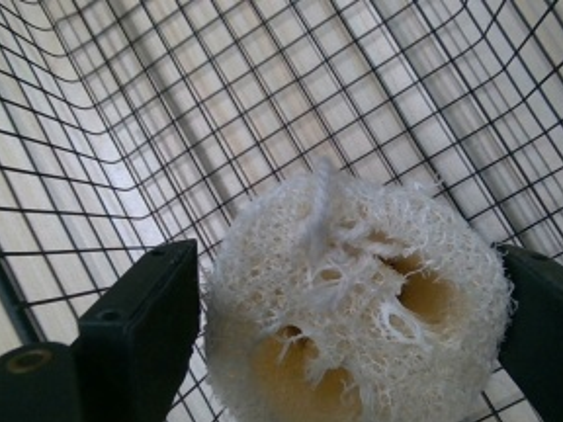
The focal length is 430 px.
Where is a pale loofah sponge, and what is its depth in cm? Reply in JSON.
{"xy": [358, 297], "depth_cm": 6.7}
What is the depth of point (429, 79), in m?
0.156
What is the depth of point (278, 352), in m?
0.071
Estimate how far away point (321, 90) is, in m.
0.162
